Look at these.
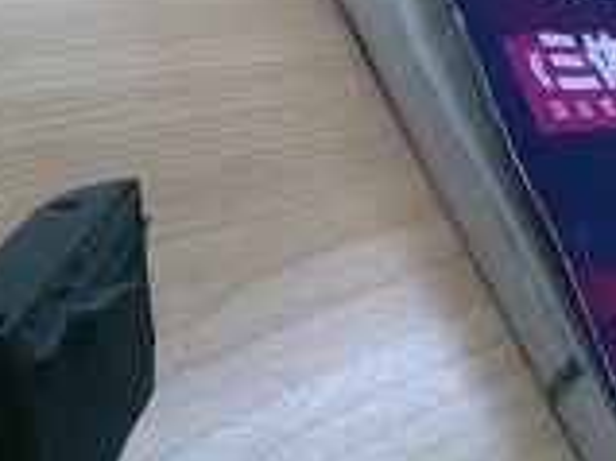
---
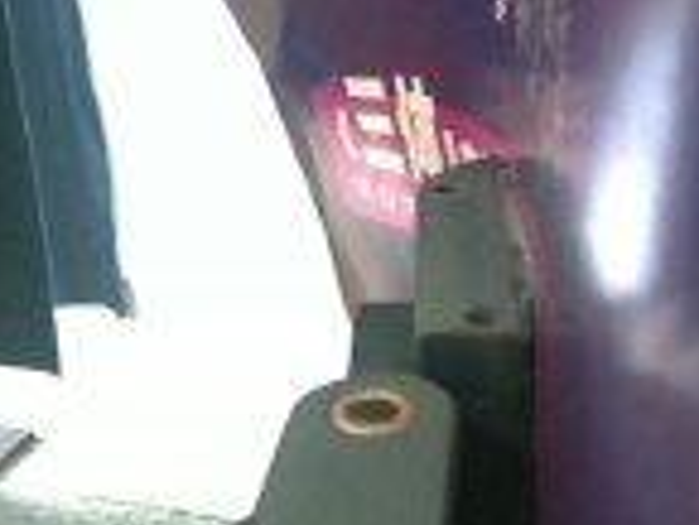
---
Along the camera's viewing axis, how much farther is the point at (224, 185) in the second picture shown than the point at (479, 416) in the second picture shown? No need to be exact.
74 inches
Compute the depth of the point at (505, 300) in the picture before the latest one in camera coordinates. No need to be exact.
6 inches
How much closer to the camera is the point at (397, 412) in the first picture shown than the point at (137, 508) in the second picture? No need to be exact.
59 inches
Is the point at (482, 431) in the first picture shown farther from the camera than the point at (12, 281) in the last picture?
No
